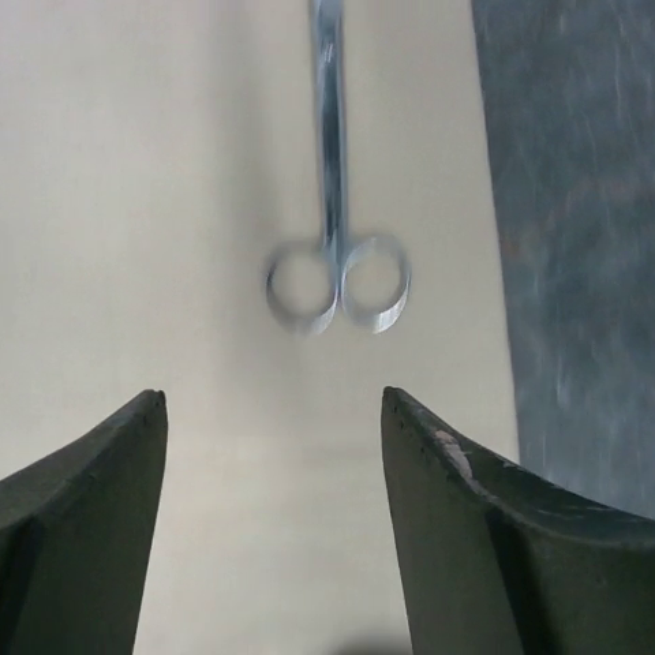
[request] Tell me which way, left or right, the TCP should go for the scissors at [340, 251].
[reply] Right
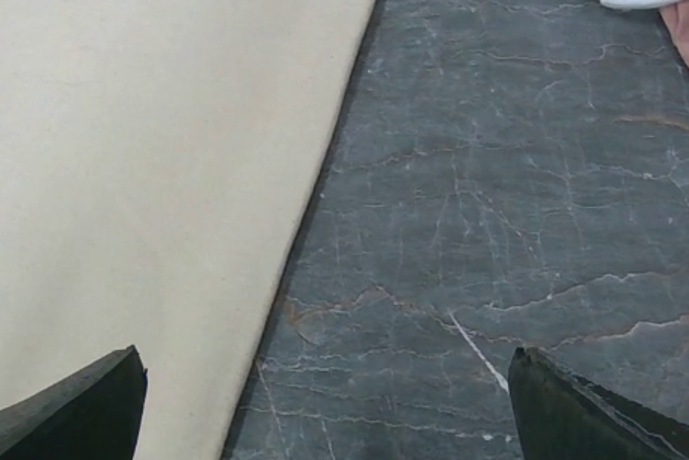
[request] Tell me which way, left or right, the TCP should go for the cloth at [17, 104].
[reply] Left
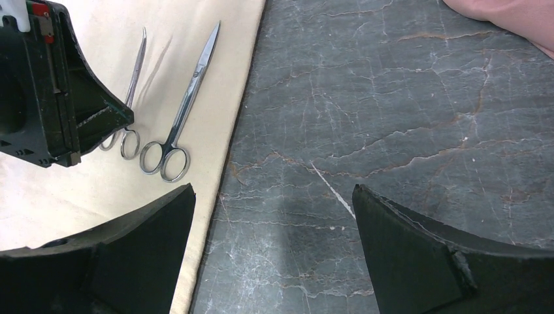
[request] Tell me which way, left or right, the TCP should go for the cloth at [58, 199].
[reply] Left
